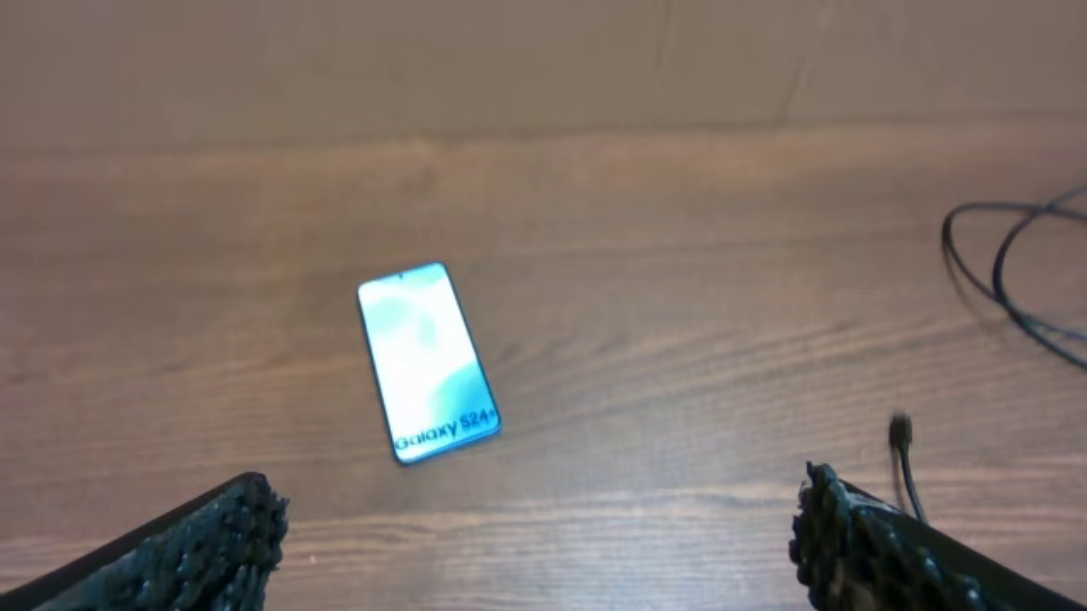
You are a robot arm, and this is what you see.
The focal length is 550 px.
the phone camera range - 39.3 cm
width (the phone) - 7.5 cm
